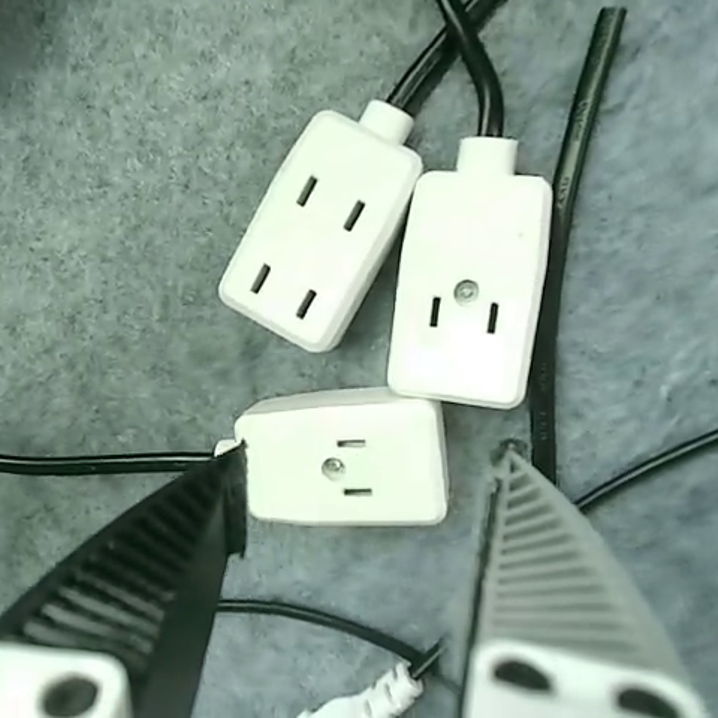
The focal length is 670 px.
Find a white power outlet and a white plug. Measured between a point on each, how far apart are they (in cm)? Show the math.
White power outlet: at (349, 456), depth ~ 15.5 cm
White plug: at (311, 250), depth ~ 14.7 cm
Offset in the image plane ~ 4.7 cm
Depth offset = 15.5 - 14.7 = 0.8 cm
Distance = sqrt(offset in the image plane**2 + depth offset**2) = sqrt(4.7**2 + 0.8**2) = 4.8 cm
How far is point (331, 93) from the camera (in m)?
0.161
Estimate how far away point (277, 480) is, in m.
0.163
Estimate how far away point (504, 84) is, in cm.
15.0
